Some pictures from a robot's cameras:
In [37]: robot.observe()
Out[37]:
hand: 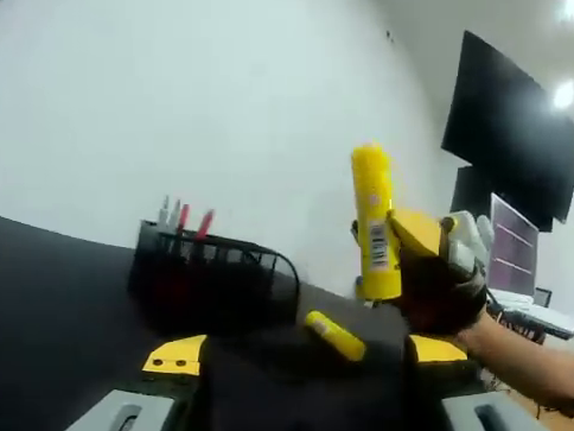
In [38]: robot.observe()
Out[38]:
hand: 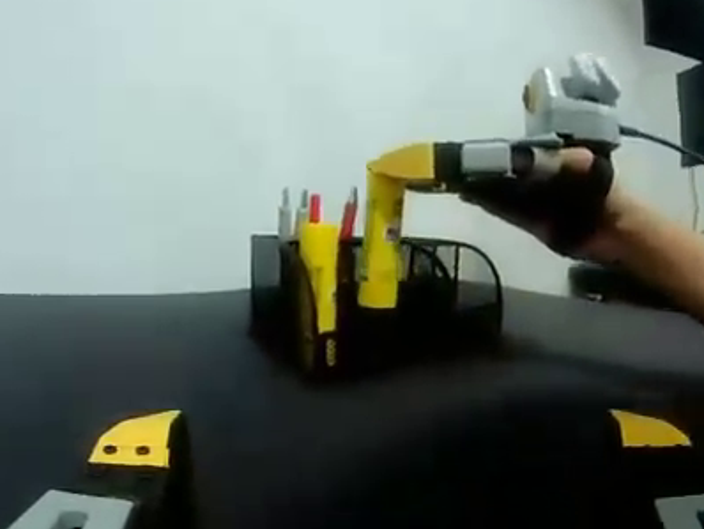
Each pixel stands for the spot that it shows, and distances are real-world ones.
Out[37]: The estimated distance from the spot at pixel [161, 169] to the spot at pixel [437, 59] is 84 inches.
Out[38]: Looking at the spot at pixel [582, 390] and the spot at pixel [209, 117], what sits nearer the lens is the spot at pixel [582, 390].
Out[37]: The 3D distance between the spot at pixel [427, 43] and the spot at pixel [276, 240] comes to 79 inches.
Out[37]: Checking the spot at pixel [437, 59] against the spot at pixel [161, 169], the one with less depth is the spot at pixel [161, 169].
